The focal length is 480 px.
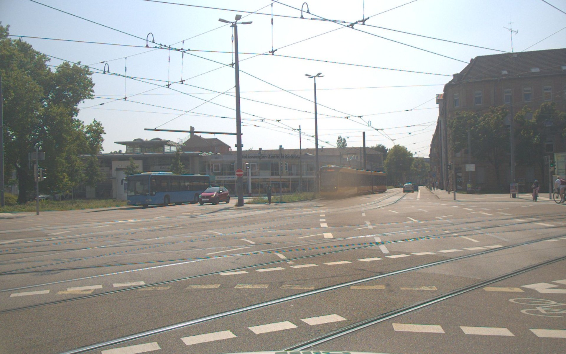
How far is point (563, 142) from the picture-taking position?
6683 cm

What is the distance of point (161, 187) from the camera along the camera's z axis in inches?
1713

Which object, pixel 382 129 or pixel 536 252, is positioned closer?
pixel 536 252

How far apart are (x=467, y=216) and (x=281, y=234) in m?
9.60

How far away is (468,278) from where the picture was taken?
722 centimetres

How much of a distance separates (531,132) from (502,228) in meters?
52.0

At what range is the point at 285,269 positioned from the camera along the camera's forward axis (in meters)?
8.35

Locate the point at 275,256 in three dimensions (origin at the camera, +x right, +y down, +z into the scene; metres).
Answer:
(-0.26, 1.64, 9.98)

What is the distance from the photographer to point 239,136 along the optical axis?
3673cm

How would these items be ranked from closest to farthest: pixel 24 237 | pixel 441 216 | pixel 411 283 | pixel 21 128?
pixel 411 283 < pixel 24 237 < pixel 441 216 < pixel 21 128

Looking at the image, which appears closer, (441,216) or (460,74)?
(441,216)

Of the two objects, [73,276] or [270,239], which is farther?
[270,239]

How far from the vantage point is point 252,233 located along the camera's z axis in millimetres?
15195

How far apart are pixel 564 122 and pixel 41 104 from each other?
65.5 m

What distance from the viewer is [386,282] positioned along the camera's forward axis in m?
7.08

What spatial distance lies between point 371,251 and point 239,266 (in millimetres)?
3113

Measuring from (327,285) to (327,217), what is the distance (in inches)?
590

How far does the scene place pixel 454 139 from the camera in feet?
203

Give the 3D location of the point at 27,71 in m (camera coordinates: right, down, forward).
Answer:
(-31.87, -11.92, 58.28)

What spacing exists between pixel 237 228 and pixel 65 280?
9348 millimetres

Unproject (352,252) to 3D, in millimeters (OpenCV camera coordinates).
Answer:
(1382, 1605, 10219)

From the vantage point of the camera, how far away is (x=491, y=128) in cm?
5931

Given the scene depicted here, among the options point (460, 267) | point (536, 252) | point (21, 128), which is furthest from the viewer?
point (21, 128)
